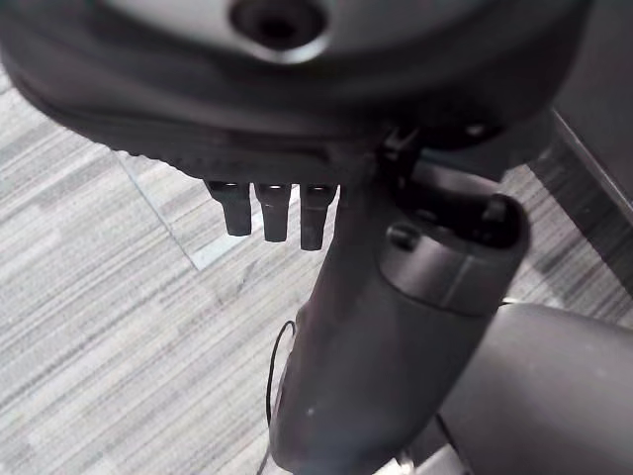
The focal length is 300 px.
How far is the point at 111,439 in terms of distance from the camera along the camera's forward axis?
0.562 meters

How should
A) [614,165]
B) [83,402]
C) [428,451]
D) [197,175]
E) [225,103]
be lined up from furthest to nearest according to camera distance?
[83,402] → [614,165] → [428,451] → [197,175] → [225,103]

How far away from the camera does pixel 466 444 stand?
13.1 cm

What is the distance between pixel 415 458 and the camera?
11.3 centimetres

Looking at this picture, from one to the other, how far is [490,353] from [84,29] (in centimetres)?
18.6

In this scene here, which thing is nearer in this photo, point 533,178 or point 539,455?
point 539,455

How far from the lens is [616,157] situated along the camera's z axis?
0.391m

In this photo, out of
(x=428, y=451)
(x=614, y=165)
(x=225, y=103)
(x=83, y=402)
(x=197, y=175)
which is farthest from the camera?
(x=83, y=402)

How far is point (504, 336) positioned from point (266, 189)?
0.148 m

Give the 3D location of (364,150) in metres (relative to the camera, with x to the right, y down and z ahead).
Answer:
(0.010, -0.021, 0.063)

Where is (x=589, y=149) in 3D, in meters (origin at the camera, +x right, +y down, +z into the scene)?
(0.395, -0.142, 0.423)

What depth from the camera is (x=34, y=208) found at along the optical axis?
1.948ft

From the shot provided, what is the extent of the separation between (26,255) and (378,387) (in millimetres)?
781

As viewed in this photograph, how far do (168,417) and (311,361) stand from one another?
0.641 meters

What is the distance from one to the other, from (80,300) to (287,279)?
0.405m

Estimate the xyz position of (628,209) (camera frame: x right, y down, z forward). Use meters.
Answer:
(0.469, -0.059, 0.437)

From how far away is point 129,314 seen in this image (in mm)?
587

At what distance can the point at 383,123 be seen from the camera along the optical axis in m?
0.053

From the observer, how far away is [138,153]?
68 mm

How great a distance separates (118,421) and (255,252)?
0.411 metres

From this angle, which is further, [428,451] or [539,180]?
[539,180]

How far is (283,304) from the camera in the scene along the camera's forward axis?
0.611 meters

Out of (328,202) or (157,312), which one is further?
(157,312)
